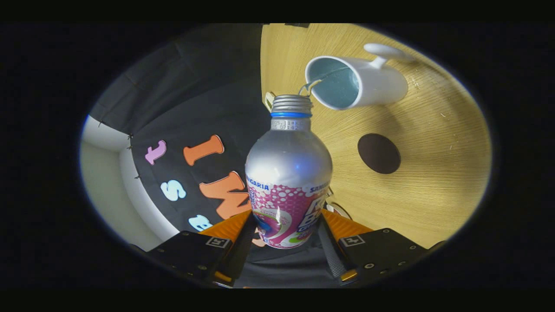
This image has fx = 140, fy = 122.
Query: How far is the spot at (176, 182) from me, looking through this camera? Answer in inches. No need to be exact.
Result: 24 in
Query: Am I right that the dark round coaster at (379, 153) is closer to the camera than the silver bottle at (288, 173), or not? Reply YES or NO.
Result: NO
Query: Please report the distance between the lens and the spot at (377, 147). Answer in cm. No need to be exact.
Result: 17 cm
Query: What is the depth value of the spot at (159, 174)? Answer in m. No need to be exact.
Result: 0.58 m
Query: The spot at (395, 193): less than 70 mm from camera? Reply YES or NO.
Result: NO
